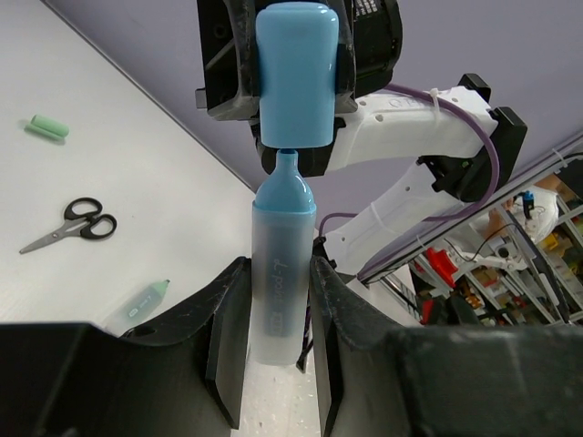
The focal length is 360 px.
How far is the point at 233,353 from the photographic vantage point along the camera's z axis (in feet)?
0.342

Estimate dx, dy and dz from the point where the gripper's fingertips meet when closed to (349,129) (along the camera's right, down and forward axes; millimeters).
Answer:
(54, -98, 159)

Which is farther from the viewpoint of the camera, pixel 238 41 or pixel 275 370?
pixel 275 370

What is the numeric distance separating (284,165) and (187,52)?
69.4 cm

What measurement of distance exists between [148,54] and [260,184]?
13.97 inches

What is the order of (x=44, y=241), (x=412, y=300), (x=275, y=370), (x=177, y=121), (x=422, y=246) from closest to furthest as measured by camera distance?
(x=44, y=241) → (x=275, y=370) → (x=177, y=121) → (x=422, y=246) → (x=412, y=300)

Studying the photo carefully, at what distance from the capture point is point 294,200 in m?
0.130

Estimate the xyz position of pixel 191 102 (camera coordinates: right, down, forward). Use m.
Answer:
(-0.219, -0.259, 0.758)

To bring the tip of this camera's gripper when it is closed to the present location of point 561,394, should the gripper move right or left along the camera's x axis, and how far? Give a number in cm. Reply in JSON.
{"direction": "right", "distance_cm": 2.8}

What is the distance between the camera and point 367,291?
941 mm

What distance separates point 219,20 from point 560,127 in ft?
2.622

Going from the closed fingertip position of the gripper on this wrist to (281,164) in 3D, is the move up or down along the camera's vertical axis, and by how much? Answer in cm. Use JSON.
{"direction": "up", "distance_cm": 3.7}

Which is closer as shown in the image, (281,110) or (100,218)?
(281,110)

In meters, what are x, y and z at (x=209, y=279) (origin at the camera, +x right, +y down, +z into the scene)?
(-0.129, 0.084, 0.540)

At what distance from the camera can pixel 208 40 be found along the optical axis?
167mm

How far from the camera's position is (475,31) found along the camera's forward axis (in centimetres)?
63.7

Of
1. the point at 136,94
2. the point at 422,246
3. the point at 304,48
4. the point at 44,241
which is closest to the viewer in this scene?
the point at 304,48

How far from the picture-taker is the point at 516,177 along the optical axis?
0.776m

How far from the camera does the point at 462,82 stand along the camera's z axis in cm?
38.9

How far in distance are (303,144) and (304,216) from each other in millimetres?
30

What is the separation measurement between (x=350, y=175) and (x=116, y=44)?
1.830ft

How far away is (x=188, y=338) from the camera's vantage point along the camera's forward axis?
6.5cm

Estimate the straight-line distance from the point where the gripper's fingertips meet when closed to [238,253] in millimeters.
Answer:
490

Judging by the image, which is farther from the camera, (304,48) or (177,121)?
(177,121)

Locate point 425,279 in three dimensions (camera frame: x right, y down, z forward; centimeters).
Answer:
(59.6, 25.0, 160.8)

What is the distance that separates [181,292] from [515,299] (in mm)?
4651

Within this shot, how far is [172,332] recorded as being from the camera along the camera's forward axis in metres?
0.070
